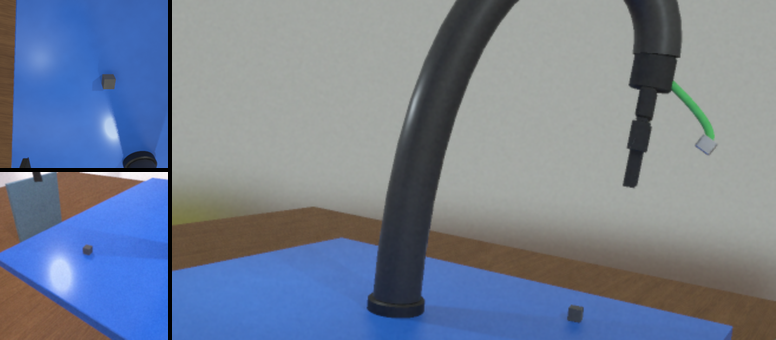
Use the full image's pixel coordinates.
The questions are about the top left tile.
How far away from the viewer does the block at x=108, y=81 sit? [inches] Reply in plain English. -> The z-distance from the camera to the block at x=108, y=81 is 12in.
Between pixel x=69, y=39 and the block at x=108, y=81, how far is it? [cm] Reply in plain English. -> The estimated distance from pixel x=69, y=39 to the block at x=108, y=81 is 10cm.
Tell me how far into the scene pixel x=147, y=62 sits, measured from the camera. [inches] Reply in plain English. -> In camera coordinates, pixel x=147, y=62 has a depth of 13in.
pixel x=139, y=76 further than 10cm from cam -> yes
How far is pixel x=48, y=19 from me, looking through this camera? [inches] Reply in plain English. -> In camera coordinates, pixel x=48, y=19 has a depth of 11in.
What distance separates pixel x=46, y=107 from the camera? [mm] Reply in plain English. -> From the viewpoint of this photo, pixel x=46, y=107 is 358mm away.
